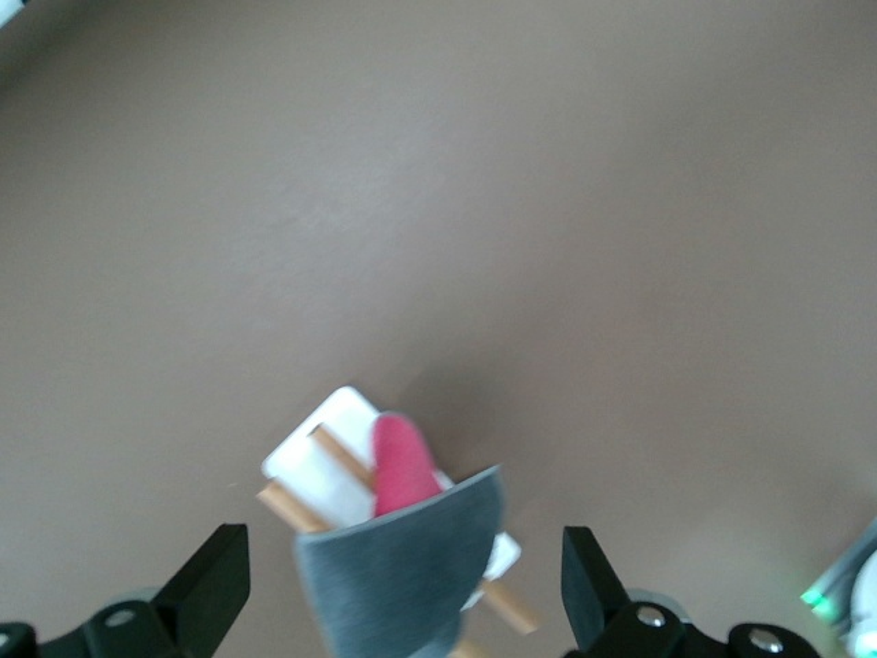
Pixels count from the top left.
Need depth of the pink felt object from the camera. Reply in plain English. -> The pink felt object sits 38.3 centimeters from the camera.
